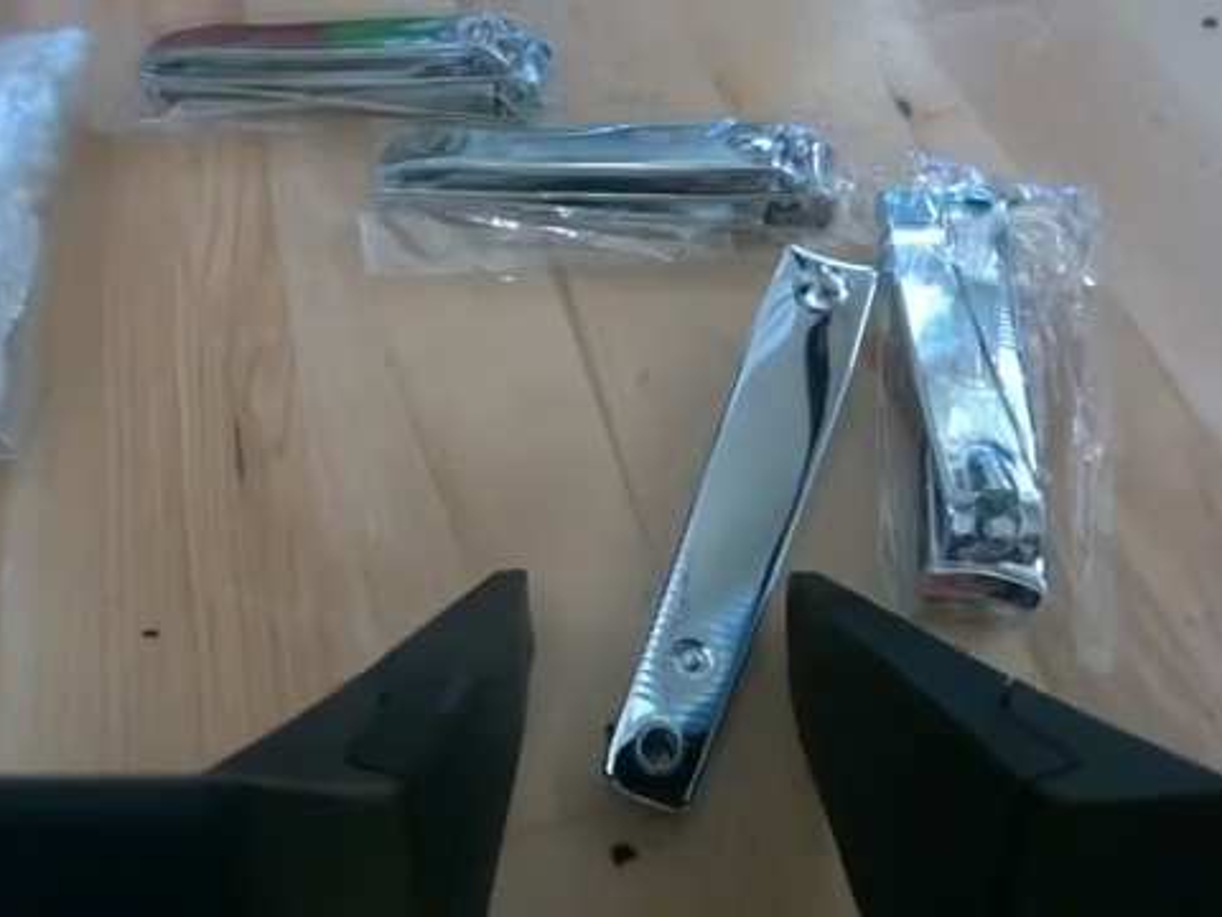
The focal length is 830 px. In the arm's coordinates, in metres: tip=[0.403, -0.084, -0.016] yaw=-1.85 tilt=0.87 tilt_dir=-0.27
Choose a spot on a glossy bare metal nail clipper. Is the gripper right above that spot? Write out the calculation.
Glossy bare metal nail clipper: at (742, 546)
Where the gripper would land: (669, 610)
Offset right in the picture ≈ 0.009 m
Offset up in the picture ≈ 0.006 m
Picture right, in the arm's axes = (cos(yaw), sin(yaw)) = (cos(-1.85), sin(-1.85)) = (-0.276, -0.961)
Picture up, in the arm's axes = (-sin(yaw), cos(yaw)) = (0.961, -0.276)
Move = offset right × picture right + offset up × picture up = 0.009 × (-0.276, -0.961) + 0.006 × (0.961, -0.276) = (0.003, -0.010) m
New position = tip + move = (0.403, -0.084) + (0.003, -0.010) = (0.406, -0.094) m
Length of the move = √(0.003² + (-0.010)²) = 0.010 m
Lined up (within 0.02 m)? 0.010 < 0.02, so yes
